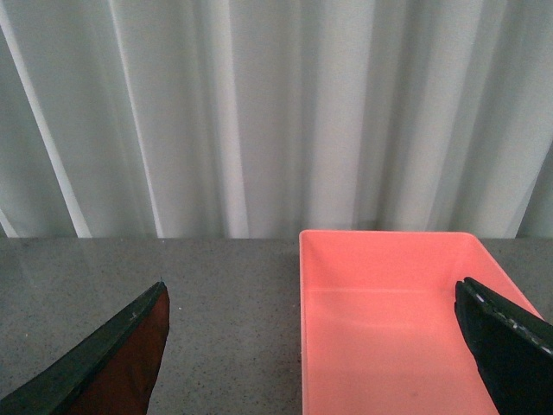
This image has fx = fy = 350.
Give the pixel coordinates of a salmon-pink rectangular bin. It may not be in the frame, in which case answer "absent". 389,260
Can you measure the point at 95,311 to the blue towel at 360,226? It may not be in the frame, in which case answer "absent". absent
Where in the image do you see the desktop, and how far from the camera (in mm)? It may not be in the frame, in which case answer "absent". 217,328, 477mm
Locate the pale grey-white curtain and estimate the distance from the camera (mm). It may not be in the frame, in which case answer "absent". 260,113, 564mm
